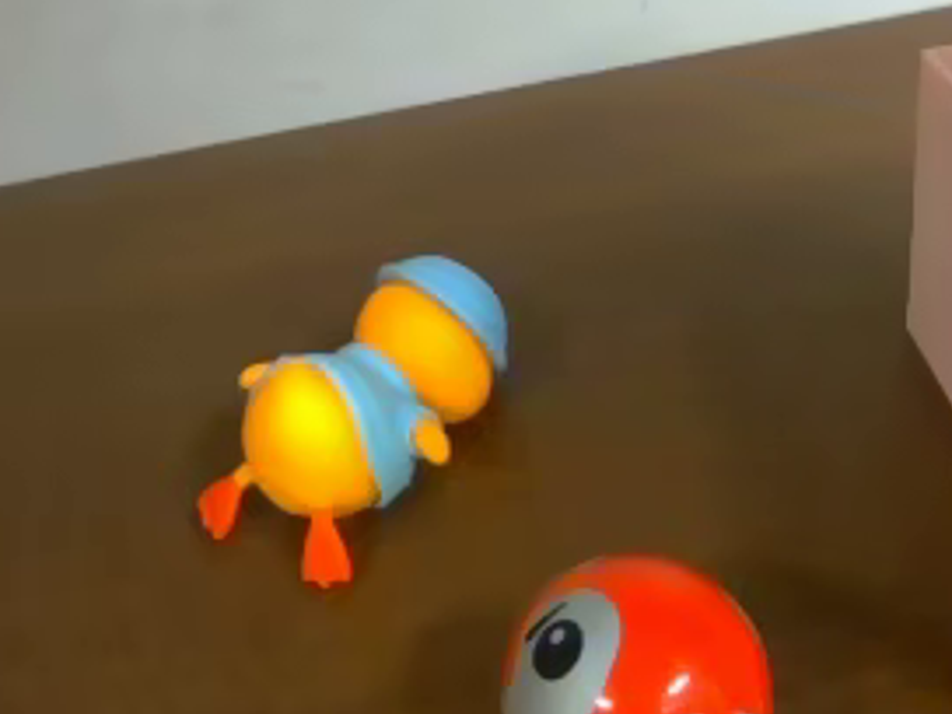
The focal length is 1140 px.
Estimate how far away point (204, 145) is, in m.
0.633
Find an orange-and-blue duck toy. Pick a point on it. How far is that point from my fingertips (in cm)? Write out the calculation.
Where the fingertips would meet: at (431, 657), depth: about 9.5 cm
Orange-and-blue duck toy: at (348, 411), depth: about 33.5 cm
Forward = object depth - fingertip depth = 33.5 - 9.5 = 24.0 cm
Right of the fingertips: about -2.7 cm
Down from the fingertips: about 1.2 cm
Distance = sqrt(forward^2 + right^2 + down^2) = sqrt(24.0^2 + (-2.7)^2 + 1.2^2) = 24.2 cm
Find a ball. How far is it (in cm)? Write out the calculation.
Location: (635, 701)
Edges: (505, 696), (768, 696)
Size in pixels = 768 - 505 = 263 px
Physical size: about 5.4 cm
Distance = focal length * physical size / size in pixels = 1140 * 5.4 / 263 = 23.4 cm
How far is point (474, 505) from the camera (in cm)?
35.4
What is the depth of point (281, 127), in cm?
63.2
